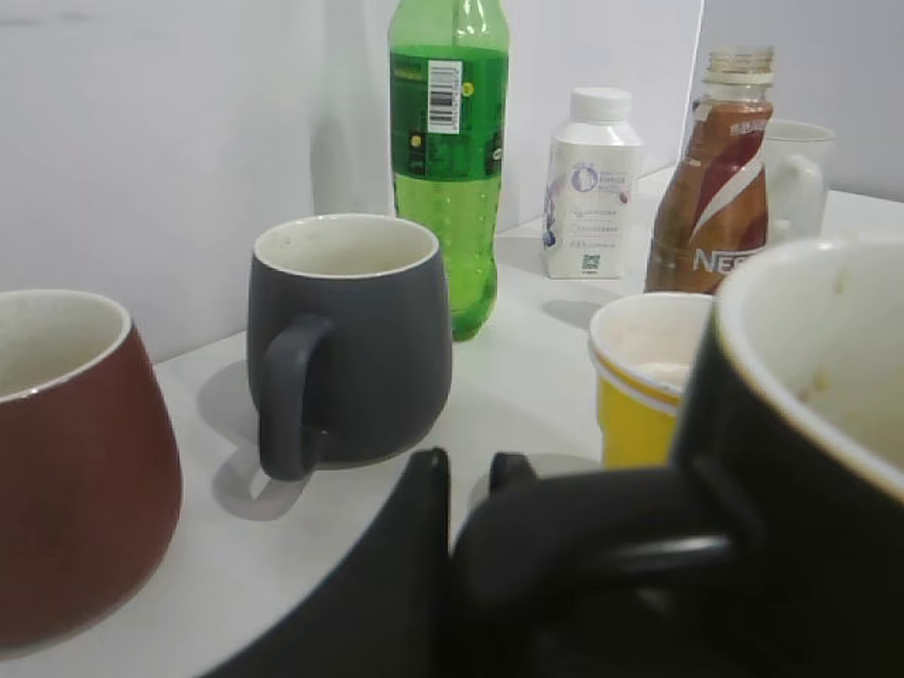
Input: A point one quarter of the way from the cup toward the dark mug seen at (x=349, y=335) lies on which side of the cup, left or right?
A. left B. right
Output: B
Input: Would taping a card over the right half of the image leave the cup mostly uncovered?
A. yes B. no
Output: A
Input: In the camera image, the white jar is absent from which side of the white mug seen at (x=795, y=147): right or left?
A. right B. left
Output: A
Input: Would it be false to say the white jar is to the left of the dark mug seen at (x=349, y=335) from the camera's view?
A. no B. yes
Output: B
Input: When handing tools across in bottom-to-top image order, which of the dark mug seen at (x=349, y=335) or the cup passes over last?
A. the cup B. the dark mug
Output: B
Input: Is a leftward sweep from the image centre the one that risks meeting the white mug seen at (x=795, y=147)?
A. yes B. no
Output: B
